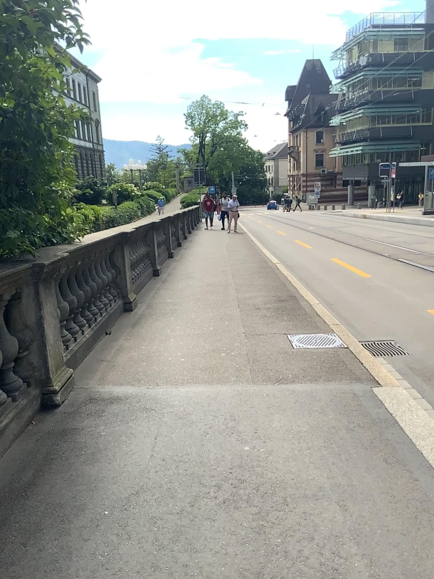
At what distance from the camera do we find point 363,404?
3.71 meters

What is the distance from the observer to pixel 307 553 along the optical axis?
7.09ft

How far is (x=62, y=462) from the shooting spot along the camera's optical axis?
9.57ft

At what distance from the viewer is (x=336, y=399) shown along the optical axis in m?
3.79

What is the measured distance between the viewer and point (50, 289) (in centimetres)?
367

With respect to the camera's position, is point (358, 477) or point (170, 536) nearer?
point (170, 536)

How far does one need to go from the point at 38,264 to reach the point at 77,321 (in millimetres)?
1349

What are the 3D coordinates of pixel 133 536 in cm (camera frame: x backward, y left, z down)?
(-228, 37, 108)

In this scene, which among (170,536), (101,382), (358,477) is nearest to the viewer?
(170,536)

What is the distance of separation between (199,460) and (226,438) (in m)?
0.32

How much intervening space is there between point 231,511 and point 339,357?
261cm

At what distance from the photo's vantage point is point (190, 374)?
14.2 ft

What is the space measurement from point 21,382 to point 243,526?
72.5 inches

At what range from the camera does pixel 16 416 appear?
10.7 ft

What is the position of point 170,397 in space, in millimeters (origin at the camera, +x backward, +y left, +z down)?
(-3880, 348, 803)

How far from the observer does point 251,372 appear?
14.5 feet

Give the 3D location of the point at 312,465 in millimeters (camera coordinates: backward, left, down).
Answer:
(-2877, -528, 974)

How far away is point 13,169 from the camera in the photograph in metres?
3.47

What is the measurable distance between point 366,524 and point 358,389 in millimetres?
1689

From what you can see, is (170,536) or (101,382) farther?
(101,382)

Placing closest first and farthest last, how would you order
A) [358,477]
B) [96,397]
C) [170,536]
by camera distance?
[170,536], [358,477], [96,397]

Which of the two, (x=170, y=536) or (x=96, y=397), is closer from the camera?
(x=170, y=536)

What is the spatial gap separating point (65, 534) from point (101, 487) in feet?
1.28
